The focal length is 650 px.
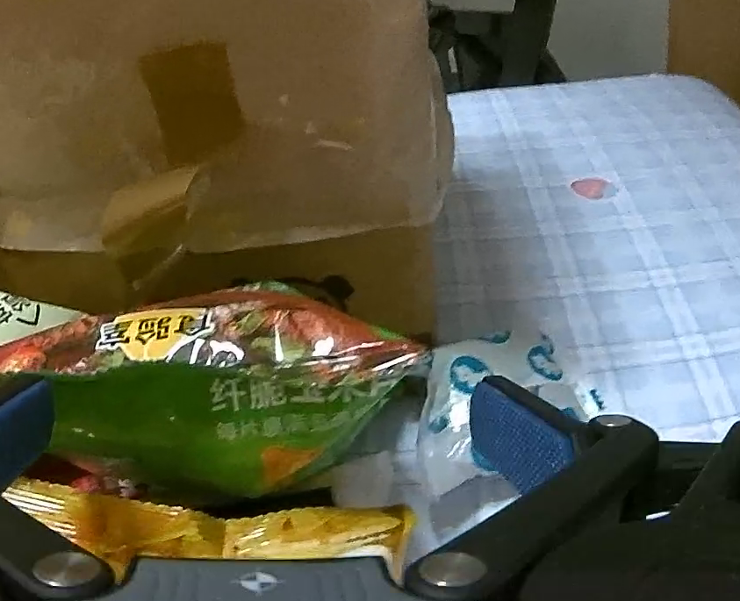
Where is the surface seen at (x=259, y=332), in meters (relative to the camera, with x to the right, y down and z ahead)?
(-0.028, 0.008, 0.164)

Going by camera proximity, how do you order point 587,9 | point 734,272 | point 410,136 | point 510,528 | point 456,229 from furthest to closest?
point 587,9
point 456,229
point 734,272
point 410,136
point 510,528

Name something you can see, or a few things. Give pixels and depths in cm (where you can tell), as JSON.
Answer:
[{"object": "box", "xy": [106, 52], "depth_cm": 17.9}, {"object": "yellow bag", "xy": [211, 525]}, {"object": "tablecloth", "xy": [686, 253], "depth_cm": 33.1}]

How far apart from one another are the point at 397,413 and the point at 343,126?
0.127 metres

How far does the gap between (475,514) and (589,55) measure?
3.669 feet

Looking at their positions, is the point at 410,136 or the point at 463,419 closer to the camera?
the point at 410,136

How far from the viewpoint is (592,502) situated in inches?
2.96

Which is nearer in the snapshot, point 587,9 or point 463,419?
point 463,419

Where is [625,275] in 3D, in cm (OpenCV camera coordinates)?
(13.4, -1.0, 32.5)

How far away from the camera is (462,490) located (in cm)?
24.0

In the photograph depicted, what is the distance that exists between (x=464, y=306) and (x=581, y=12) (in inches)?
39.49

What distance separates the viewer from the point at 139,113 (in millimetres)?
193

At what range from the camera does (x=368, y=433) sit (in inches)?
10.41

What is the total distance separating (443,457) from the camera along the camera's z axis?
0.229 metres

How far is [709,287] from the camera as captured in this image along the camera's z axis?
30.8 cm

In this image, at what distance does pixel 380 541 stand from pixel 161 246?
0.124 meters

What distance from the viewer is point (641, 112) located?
1.527 ft

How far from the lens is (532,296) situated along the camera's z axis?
1.047 ft
